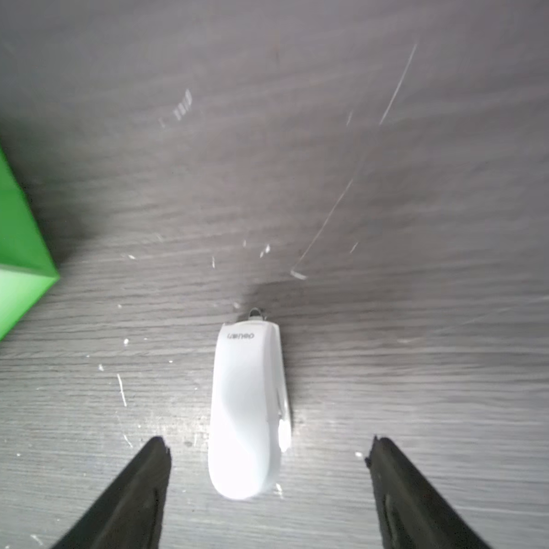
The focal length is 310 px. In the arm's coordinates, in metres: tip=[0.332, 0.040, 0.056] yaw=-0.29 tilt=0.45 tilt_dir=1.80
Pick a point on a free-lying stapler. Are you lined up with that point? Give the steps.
Free-lying stapler: pixel (244, 414)
Going straight down, the gripper lands at: (304, 388)
Error right in the image ≈ -0.017 m
Error up in the image ≈ 0.003 m
Image right, in the arm's axes = (cos(yaw), sin(yaw)) = (cos(-0.29), sin(-0.29)) = (0.958, -0.286)
Image up, in the arm's axes = (-sin(yaw), cos(yaw)) = (0.286, 0.958)
Move = error right · image right + error up · image up = -0.017 · (0.958, -0.286) + 0.003 · (0.286, 0.958) = (-0.015, 0.008) m
Goal = tip + move = (0.332, 0.040) + (-0.015, 0.008) = (0.317, 0.048) m
Length of the move = √((-0.015)² + 0.008²) = 0.017 m
Lined up (within 0.02 m)? 0.017 < 0.02, so yes
